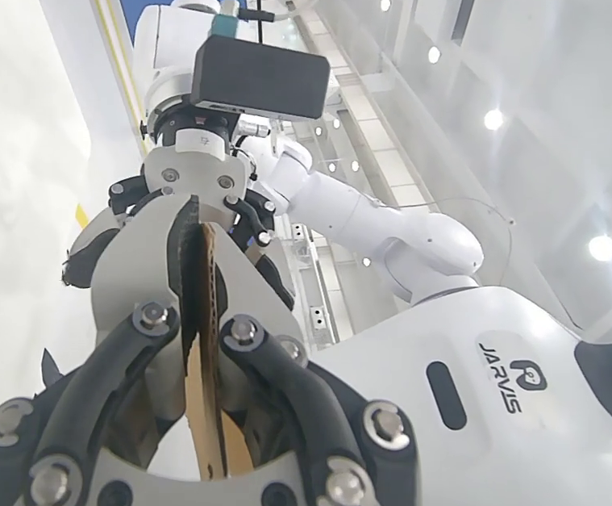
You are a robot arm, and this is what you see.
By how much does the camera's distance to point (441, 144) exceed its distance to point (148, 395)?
Around 5.22 metres.
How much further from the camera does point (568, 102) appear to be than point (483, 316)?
Around 3.55 metres.
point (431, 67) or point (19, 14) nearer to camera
Point (19, 14).
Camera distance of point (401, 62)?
Around 5.70 metres.
